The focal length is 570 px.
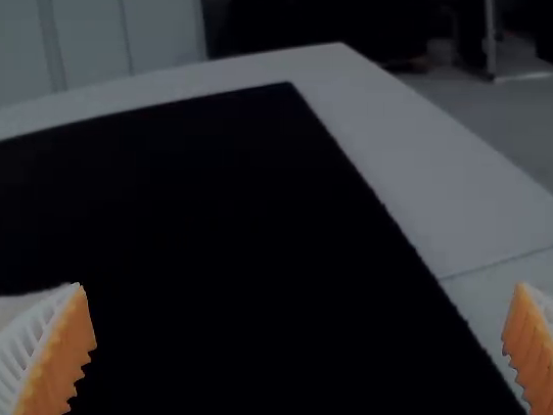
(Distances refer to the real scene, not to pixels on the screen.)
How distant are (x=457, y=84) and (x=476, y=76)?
0.877 feet

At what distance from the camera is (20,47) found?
3095mm

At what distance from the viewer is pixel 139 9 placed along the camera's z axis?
10.397 ft

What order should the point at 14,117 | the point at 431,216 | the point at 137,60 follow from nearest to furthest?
the point at 431,216
the point at 14,117
the point at 137,60

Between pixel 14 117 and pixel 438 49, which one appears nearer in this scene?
pixel 14 117

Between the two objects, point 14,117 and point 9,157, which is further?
point 14,117

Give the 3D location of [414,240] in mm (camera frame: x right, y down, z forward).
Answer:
(126, 30, 508)

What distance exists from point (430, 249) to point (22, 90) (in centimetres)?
336.4

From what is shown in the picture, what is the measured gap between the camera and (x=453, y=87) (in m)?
3.378

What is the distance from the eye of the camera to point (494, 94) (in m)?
3.216

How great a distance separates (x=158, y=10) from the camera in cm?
319.7

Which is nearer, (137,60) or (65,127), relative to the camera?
(65,127)

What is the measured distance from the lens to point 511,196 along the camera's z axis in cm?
56.0

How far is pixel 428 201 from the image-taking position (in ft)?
1.862

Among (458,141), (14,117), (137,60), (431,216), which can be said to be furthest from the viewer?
(137,60)

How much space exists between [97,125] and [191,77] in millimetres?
290

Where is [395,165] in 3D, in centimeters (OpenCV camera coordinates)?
(13.8, -5.0, 64.8)

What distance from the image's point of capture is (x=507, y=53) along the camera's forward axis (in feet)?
12.958

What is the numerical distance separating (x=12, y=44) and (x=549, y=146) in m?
3.181

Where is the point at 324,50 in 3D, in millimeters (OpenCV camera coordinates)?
(100, -332, 1155)

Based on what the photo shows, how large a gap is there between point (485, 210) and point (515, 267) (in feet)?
0.334

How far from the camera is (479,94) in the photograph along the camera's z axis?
322.2cm

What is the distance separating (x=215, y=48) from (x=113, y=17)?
901mm
